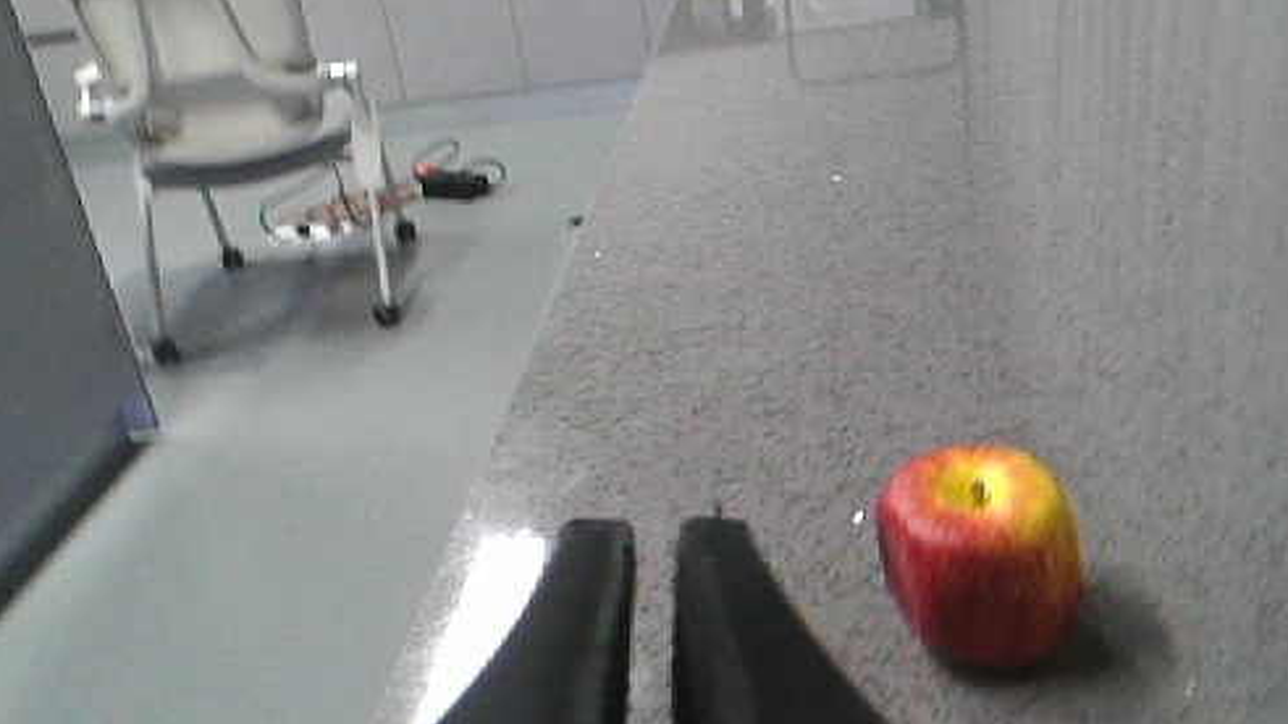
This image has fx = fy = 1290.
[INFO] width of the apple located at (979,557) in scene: 0.07m
